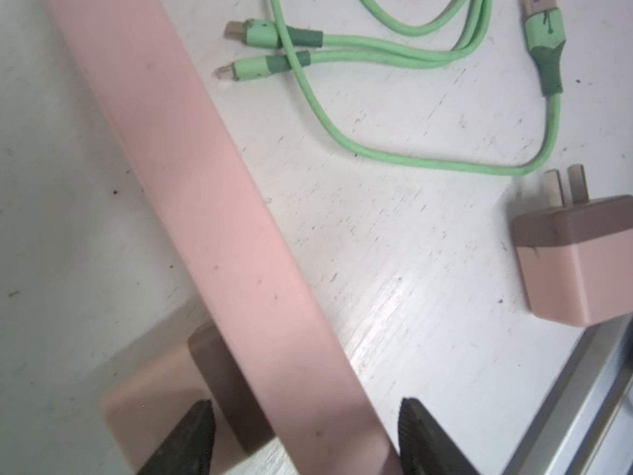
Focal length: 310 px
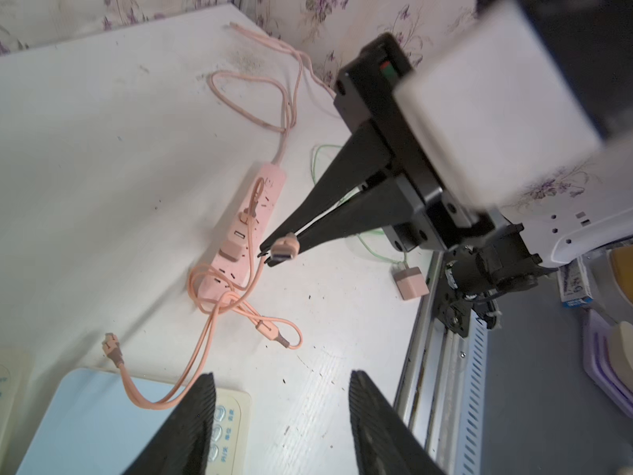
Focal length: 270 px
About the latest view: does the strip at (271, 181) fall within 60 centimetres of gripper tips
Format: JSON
{"estimate": true}
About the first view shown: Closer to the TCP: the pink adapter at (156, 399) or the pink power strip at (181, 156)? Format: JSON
{"estimate": "pink adapter"}
